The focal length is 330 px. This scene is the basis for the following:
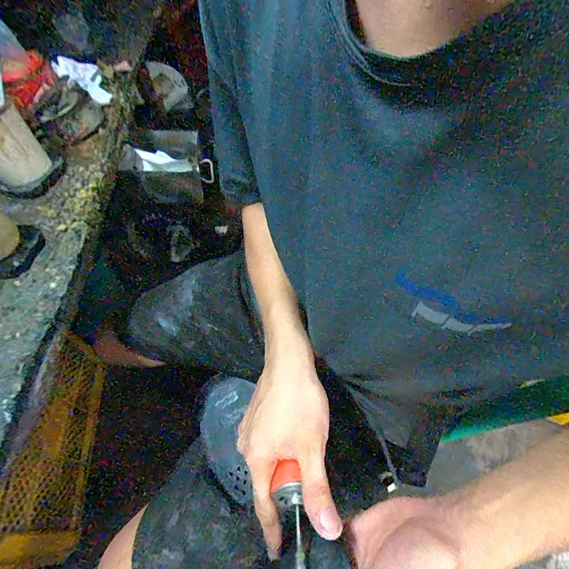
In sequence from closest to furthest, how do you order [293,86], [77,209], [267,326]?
[293,86] < [267,326] < [77,209]

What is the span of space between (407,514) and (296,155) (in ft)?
1.018

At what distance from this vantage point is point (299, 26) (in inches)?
9.80

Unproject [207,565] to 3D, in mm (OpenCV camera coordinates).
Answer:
(-78, 287, 343)

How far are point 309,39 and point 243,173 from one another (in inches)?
22.19

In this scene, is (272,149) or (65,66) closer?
(272,149)

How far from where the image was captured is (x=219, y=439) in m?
0.401

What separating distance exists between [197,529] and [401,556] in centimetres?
22.7

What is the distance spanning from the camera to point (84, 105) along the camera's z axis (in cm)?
60.2

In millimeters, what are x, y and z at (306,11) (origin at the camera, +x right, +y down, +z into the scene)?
(16, -199, 244)

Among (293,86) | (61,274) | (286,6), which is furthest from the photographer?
(61,274)

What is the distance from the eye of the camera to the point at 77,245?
1.533ft

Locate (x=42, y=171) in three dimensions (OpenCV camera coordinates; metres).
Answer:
(-0.391, -0.182, 0.542)

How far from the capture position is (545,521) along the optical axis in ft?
0.764

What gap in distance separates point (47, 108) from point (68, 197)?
0.225 metres

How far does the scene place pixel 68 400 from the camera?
392 millimetres

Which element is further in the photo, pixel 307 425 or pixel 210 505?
pixel 210 505

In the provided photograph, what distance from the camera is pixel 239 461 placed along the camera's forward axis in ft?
1.260

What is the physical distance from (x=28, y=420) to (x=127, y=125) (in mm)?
583

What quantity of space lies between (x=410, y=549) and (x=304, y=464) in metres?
0.090

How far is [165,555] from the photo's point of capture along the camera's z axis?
1.124 feet

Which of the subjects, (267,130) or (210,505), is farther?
(210,505)

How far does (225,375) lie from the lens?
0.452 m
